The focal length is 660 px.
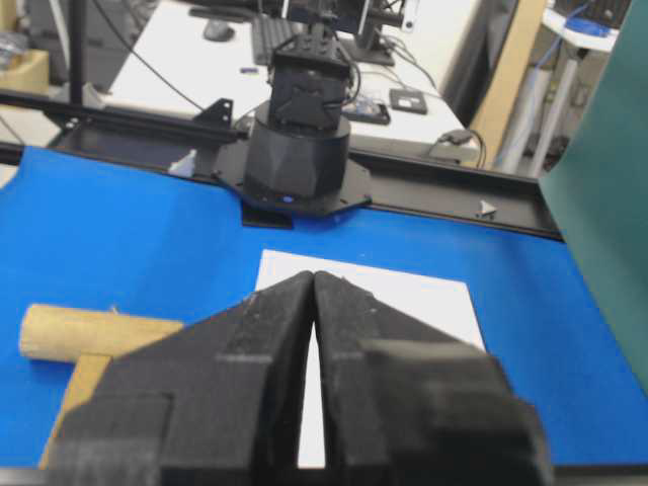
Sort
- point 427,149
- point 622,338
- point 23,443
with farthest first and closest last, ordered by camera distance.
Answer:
point 427,149, point 622,338, point 23,443

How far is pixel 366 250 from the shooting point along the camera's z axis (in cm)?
73.9

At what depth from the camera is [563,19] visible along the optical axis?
6.297 ft

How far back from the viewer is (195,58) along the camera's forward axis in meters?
1.299

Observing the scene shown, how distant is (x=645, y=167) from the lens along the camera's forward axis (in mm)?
669

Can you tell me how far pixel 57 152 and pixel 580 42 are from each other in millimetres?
1562

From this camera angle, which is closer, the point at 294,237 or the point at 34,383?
the point at 34,383

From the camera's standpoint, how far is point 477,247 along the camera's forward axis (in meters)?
0.792

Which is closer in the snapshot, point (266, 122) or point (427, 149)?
point (266, 122)

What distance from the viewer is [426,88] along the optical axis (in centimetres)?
139.8

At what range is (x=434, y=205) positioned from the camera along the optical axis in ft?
2.751

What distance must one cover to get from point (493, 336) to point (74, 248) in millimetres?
423

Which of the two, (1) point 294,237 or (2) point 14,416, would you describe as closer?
(2) point 14,416

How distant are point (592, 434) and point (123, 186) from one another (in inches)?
21.73

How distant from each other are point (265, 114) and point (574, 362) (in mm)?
400

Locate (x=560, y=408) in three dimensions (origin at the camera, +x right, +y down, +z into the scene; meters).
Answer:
(0.209, 0.135, 0.571)

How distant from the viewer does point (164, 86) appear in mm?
1132

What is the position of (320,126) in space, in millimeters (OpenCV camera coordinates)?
(1, -133, 686)

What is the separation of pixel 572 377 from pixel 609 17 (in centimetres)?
159.4

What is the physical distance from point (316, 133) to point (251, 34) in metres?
0.881

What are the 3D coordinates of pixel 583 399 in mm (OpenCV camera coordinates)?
(236, 130, 587)

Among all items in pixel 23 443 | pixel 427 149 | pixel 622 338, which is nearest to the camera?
pixel 23 443

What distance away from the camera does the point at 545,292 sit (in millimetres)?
729
